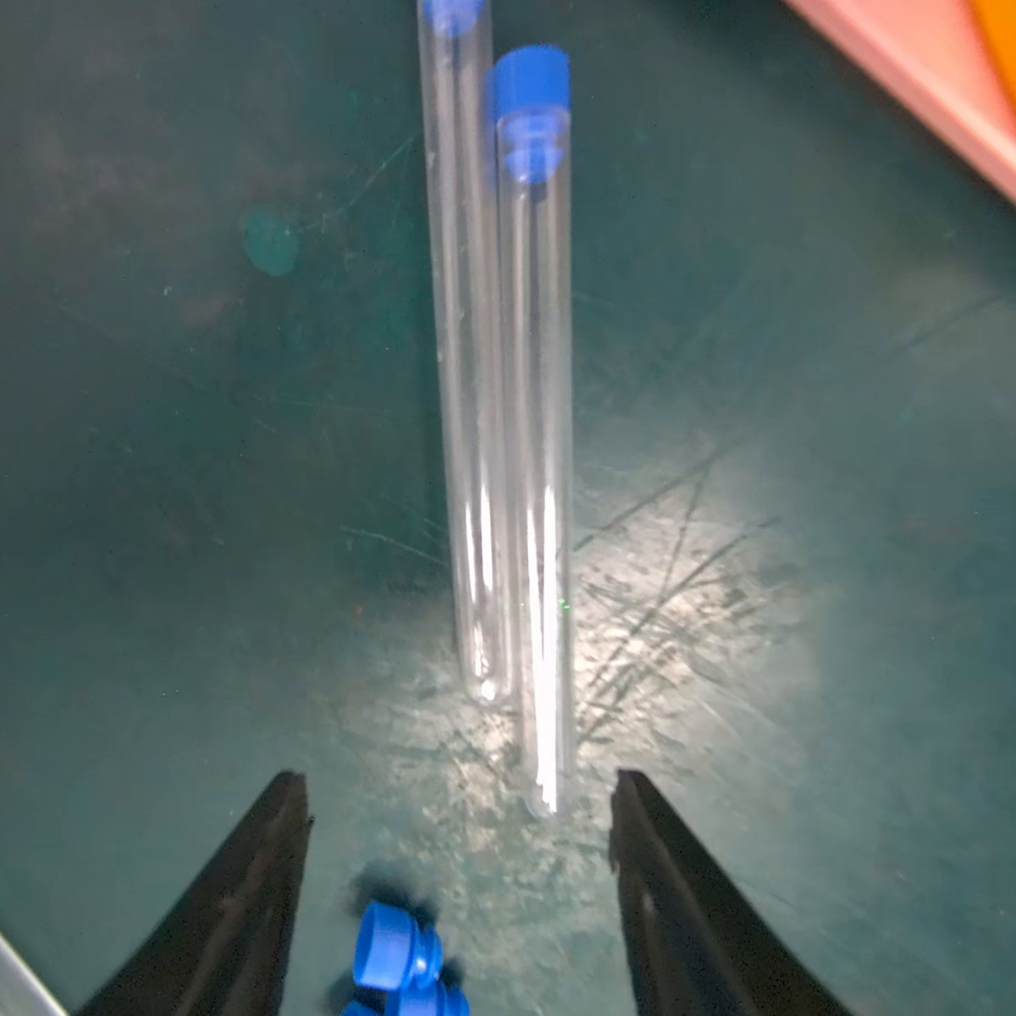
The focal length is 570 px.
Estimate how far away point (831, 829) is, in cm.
14.8
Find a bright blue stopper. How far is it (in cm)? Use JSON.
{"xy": [532, 72], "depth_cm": 11.2}
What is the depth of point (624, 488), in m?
0.134
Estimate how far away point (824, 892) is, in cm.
15.0
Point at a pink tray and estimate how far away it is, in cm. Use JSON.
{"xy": [911, 40], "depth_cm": 11.6}
